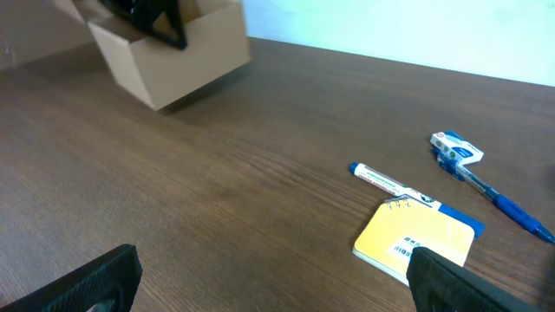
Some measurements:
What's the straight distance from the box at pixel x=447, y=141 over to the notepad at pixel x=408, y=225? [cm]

15.1

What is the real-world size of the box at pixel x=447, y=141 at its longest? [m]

0.055

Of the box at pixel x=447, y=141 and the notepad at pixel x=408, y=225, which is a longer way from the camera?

box

